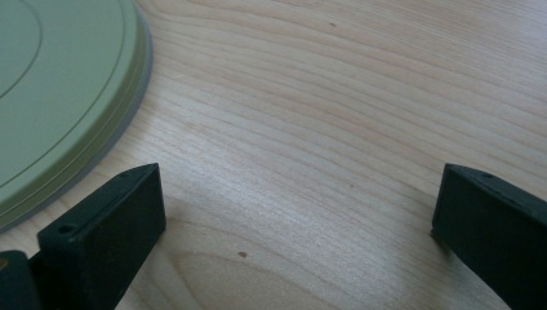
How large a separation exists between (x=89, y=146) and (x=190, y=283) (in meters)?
0.061

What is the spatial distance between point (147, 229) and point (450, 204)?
82 mm

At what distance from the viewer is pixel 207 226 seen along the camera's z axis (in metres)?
0.096

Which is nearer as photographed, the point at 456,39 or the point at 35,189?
the point at 35,189

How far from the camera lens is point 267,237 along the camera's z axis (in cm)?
9.4

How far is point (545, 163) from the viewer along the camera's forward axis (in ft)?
0.347

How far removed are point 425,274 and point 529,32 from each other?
134mm

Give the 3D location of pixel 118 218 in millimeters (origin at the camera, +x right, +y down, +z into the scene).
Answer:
(-34, 14, 61)

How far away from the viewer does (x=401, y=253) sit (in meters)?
0.091

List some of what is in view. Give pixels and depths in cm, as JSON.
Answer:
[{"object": "plate", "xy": [58, 97], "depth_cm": 10.7}]

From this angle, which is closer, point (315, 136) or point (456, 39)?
point (315, 136)

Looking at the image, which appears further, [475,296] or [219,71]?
[219,71]

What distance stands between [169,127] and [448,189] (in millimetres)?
100

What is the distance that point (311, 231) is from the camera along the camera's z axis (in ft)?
0.311

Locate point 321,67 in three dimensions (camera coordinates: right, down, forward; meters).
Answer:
(0.022, -0.040, 0.128)

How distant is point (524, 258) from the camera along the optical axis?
59mm

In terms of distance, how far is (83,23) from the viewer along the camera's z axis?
125mm

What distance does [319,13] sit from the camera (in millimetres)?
145
